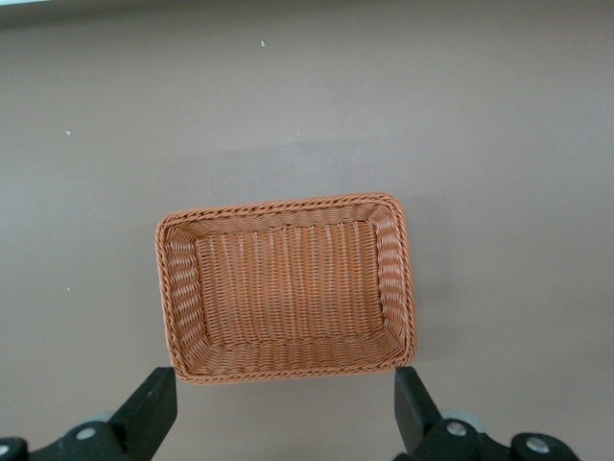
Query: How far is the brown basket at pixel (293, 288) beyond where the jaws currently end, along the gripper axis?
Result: Approx. 15.1 in
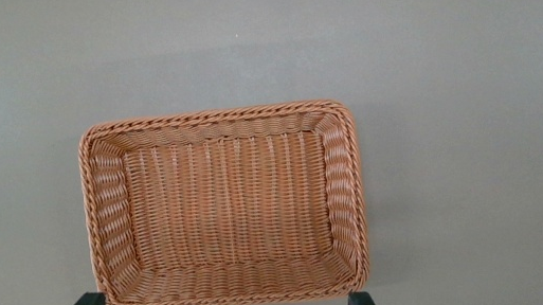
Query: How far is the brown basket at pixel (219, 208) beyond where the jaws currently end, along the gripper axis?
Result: Approx. 15.0 in
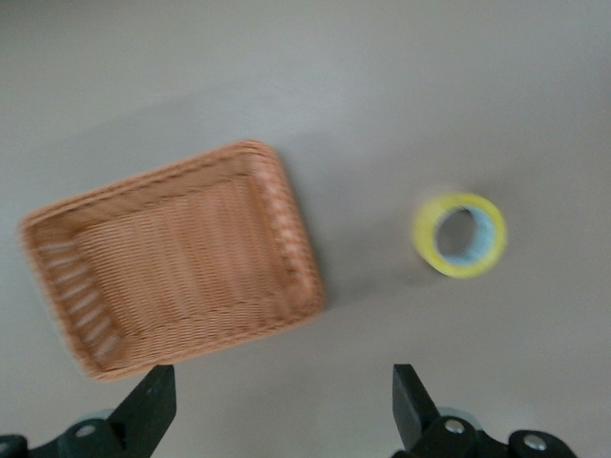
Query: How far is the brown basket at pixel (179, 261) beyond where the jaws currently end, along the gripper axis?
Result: Approx. 13.7 in
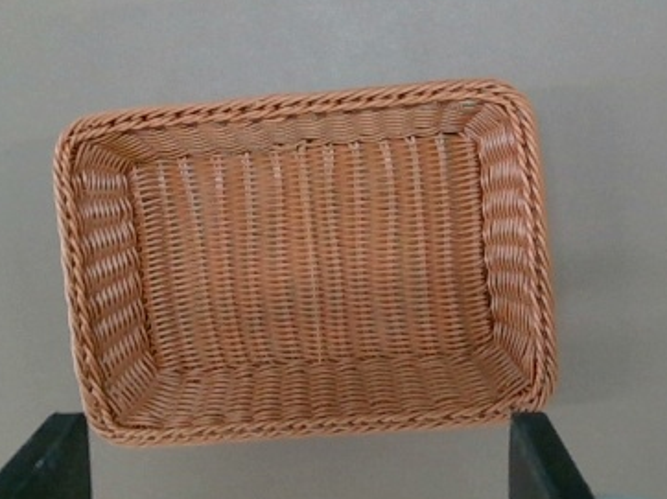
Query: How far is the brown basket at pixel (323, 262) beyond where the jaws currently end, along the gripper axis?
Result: Approx. 15.0 in
